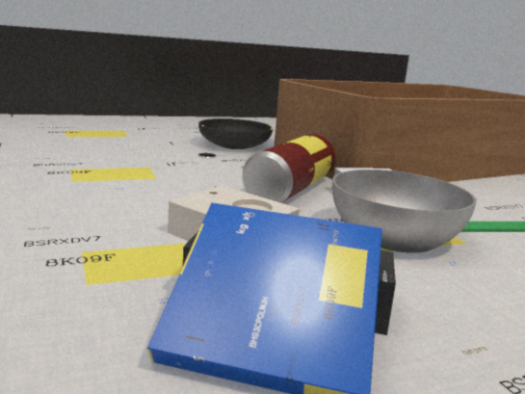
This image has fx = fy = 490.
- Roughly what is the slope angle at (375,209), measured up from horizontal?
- Approx. 85 degrees.
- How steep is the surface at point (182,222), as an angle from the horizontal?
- Approx. 90 degrees.
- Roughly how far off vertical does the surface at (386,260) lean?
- Approx. 90 degrees.
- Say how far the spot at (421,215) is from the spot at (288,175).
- Approx. 5 inches.
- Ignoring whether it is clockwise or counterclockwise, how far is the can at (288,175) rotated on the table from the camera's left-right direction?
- Approx. 63 degrees.
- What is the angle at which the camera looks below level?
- Approx. 18 degrees.
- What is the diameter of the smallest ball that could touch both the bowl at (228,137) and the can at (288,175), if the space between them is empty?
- Approx. 4 inches.
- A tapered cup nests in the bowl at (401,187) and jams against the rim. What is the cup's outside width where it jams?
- Approx. 4 inches.
